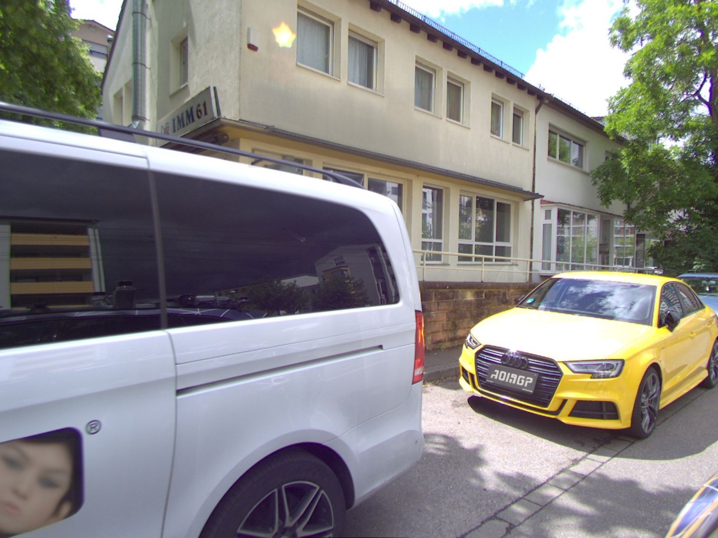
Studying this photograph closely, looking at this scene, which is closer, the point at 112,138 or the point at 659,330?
the point at 112,138

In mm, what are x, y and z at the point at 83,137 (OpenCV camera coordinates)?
(-891, -409, 1436)

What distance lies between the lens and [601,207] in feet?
63.6

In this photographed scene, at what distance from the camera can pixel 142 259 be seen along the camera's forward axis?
1.45m

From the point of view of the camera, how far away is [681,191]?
1496cm

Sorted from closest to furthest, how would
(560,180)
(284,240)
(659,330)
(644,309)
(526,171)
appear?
(284,240) → (659,330) → (644,309) → (526,171) → (560,180)

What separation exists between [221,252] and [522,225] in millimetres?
14291

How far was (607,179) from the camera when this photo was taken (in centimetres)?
1699

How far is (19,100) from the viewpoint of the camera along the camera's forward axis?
1.32 m

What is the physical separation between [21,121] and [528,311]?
4.60 meters

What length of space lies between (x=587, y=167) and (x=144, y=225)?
20.3 m

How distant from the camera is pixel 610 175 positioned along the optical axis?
56.6ft

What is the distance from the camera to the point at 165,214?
5.23 ft

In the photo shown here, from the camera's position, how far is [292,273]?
1903mm

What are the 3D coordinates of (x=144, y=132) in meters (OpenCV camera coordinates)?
(-0.77, -0.47, 1.60)

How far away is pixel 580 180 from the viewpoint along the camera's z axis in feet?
58.5

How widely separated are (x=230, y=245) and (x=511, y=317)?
12.5ft

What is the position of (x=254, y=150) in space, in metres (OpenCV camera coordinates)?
(-0.45, -0.49, 1.91)

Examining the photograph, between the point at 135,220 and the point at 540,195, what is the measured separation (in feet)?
47.7

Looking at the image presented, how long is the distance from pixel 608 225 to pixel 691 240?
4.69m

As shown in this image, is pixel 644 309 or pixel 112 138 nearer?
pixel 112 138

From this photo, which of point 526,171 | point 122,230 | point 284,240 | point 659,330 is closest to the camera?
point 122,230

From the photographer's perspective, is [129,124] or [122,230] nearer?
[122,230]
